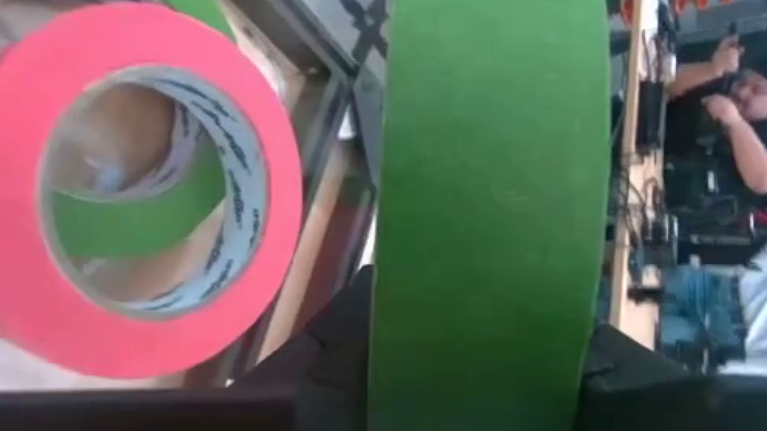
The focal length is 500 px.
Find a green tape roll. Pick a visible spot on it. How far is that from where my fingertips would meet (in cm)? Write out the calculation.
Where the fingertips would meet: at (437, 285), depth ≈ 10.9 cm
Green tape roll: at (496, 121), depth ≈ 6.0 cm
Ahead = object depth − fingertip depth = 6.0 − 10.9 = -4.9 cm
Right of the fingertips ≈ 0.2 cm
Down from the fingertips ≈ -2.8 cm
Distance = √(ahead² + right² + down²) = √((-4.9)² + 0.2² + (-2.8)²) = 5.6 cm
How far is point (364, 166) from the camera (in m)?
0.315
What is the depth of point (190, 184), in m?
0.208
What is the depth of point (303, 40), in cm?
27.6
